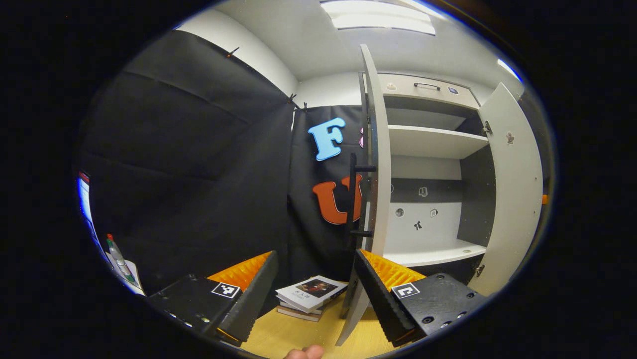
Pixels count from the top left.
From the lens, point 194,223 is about 20 inches away.
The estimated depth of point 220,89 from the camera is 20 inches.
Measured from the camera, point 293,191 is 40 inches away.
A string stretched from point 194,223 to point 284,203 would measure 23 inches.
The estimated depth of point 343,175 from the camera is 40 inches.
